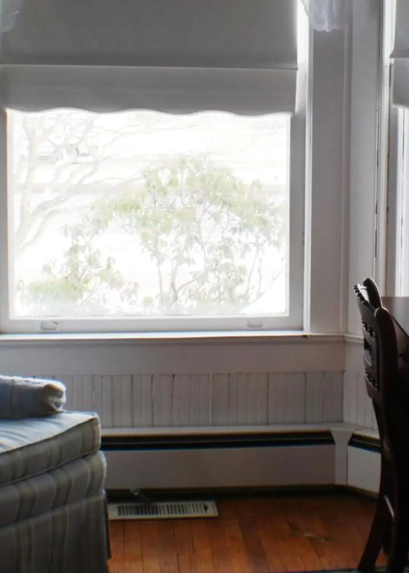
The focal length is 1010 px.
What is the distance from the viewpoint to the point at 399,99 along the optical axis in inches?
124

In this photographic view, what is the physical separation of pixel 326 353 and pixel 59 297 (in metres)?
0.94

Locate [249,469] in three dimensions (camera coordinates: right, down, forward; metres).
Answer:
(0.16, 0.63, 3.55)

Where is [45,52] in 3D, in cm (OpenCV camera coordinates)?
(-52, -77, 330)

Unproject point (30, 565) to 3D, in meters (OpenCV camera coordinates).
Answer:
(-0.46, 0.74, 2.83)

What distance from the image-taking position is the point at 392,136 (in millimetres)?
3288

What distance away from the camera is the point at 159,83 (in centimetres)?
331

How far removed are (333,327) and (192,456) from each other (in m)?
0.65

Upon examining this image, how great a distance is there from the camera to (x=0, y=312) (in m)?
3.53

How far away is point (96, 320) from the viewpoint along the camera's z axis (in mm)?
3529

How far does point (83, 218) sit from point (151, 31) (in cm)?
68

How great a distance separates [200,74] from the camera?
10.8 ft

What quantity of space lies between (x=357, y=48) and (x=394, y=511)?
4.90 ft

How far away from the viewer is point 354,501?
3492mm

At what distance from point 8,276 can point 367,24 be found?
148 cm

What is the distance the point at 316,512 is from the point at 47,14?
1864 millimetres

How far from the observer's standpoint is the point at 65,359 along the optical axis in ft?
11.4

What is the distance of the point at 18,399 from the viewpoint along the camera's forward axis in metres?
2.99
